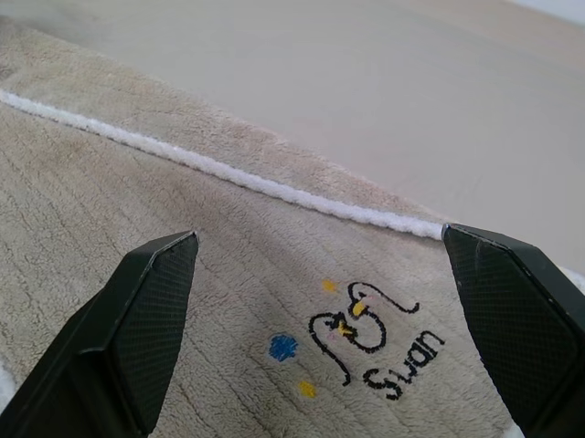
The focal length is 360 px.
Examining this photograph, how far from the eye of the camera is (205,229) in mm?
173

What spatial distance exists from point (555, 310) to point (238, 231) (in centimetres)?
13.3

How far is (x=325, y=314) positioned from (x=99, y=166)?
0.14 meters

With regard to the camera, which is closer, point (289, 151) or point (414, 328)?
point (414, 328)

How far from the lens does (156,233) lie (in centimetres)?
16.7

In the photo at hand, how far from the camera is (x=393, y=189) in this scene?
0.683ft

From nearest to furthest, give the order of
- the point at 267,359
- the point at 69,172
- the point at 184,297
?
the point at 184,297 → the point at 267,359 → the point at 69,172

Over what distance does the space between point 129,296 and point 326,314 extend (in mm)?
99

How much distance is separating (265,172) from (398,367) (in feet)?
0.40

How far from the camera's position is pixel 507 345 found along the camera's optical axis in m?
0.07

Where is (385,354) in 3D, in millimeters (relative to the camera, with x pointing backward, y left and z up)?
(-141, -37, -54)

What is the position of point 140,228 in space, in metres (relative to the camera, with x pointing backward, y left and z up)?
(-0.169, 0.071, -0.006)

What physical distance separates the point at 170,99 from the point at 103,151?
0.210ft

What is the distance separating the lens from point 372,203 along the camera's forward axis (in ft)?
0.64

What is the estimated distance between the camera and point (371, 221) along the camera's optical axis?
0.611 ft

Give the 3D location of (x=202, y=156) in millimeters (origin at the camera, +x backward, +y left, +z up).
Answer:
(-206, 51, 35)

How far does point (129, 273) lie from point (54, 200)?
13.7cm

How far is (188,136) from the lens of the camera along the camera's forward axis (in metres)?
0.22

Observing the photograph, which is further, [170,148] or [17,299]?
[170,148]

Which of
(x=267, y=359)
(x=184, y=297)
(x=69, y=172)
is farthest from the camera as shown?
(x=69, y=172)

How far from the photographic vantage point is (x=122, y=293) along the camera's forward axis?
6.6 cm

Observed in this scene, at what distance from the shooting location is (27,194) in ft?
0.58

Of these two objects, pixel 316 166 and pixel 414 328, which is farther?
pixel 316 166
